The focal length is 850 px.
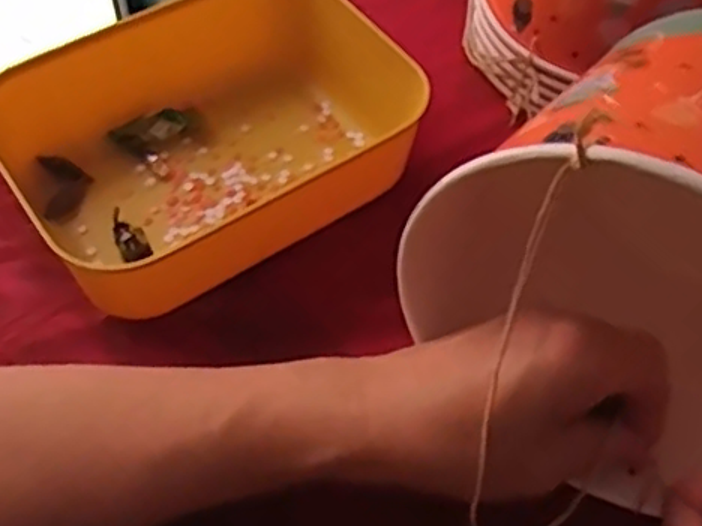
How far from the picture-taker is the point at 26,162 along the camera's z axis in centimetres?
42.8

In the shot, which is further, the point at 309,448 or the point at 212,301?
the point at 212,301

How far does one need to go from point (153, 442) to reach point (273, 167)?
19.2 cm

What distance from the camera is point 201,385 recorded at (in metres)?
0.308

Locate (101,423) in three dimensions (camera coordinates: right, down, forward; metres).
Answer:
(-0.088, 0.057, 0.298)

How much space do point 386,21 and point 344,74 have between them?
0.186 feet

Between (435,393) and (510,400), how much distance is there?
2.5cm

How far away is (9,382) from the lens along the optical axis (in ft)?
1.013

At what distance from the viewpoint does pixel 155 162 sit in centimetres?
44.2

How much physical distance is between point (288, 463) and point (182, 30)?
25.3 centimetres

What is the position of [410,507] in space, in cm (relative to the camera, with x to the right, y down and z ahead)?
(2.3, 9.6, 33.3)

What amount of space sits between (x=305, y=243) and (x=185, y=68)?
0.125 m

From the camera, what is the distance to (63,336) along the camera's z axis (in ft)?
1.262

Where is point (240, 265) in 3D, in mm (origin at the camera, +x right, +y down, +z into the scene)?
(-51, 1, 395)

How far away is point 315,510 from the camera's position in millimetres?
331

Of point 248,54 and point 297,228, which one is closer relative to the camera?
point 297,228

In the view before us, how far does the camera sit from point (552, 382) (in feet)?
0.938

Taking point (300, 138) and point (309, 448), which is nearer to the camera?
point (309, 448)

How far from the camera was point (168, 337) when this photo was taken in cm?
39.0

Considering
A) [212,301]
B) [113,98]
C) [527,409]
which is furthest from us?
[113,98]

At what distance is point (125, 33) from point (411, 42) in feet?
0.538

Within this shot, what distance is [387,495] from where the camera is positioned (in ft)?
1.096

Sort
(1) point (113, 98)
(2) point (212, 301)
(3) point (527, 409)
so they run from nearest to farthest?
(3) point (527, 409)
(2) point (212, 301)
(1) point (113, 98)
